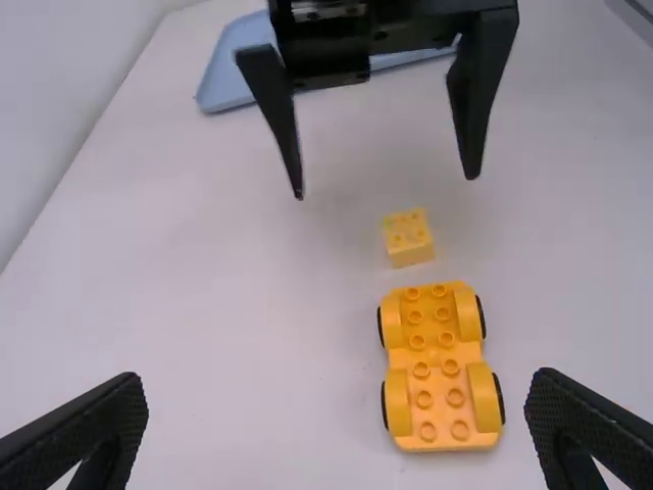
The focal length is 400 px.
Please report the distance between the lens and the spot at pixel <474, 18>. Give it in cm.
19.4

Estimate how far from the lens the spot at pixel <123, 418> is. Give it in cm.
8.5

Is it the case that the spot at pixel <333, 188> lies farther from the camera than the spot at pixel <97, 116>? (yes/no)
No.

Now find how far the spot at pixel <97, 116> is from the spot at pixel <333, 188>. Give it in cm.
46.8

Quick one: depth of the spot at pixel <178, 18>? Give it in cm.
78.5

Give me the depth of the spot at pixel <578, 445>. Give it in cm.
7.7

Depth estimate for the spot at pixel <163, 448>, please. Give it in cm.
25.2

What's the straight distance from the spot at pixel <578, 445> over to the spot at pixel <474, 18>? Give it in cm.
19.2

